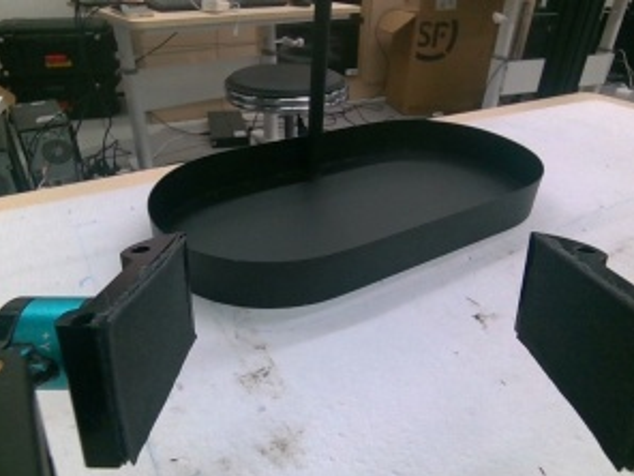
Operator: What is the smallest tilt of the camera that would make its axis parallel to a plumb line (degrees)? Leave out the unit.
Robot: 60
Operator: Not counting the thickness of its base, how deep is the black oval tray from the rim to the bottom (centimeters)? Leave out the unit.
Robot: 3.4
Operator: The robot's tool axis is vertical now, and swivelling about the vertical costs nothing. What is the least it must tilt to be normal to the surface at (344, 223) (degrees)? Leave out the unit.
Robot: 3
